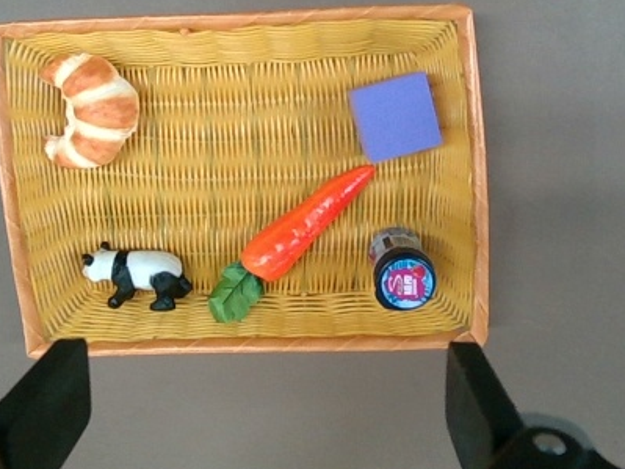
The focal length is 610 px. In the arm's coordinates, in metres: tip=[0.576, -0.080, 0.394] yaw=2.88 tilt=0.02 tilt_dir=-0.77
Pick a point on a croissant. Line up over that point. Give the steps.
Croissant: pixel (101, 98)
Spot straight below the gripper: (304, 183)
Gap right in the picture ≈ -0.167 m
Gap up in the picture ≈ 0.081 m
Picture right, in the arm's axes = (cos(yaw), sin(yaw)) = (cos(2.88), sin(2.88)) = (-0.966, 0.259)
Picture up, in the arm's axes = (-sin(yaw), cos(yaw)) = (-0.259, -0.966)
Move = gap right × picture right + gap up × picture up = -0.167 × (-0.966, 0.259) + 0.081 × (-0.259, -0.966) = (0.140, -0.121) m
Goal = tip + move = (0.576, -0.080) + (0.140, -0.121) = (0.716, -0.201) m
Length of the move = √(0.140² + (-0.121)²) = 0.185 m
Lined up before moving (within 0.02 m)? 0.185 ≥ 0.02, so no
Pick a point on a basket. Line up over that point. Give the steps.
Basket: pixel (246, 129)
Spot straight below the gripper: (304, 183)
Gap right in the picture ≈ -0.051 m
Gap up in the picture ≈ 0.051 m
Picture right, in the arm's axes = (cos(yaw), sin(yaw)) = (cos(2.88), sin(2.88)) = (-0.966, 0.259)
Picture up, in the arm's axes = (-sin(yaw), cos(yaw)) = (-0.259, -0.966)
Move = gap right × picture right + gap up × picture up = -0.051 × (-0.966, 0.259) + 0.051 × (-0.259, -0.966) = (0.036, -0.062) m
Goal = tip + move = (0.576, -0.080) + (0.036, -0.062) = (0.612, -0.142) m
Length of the move = √(0.036² + (-0.062)²) = 0.072 m
Lined up before moving (within 0.02 m)? 0.072 ≥ 0.02, so no
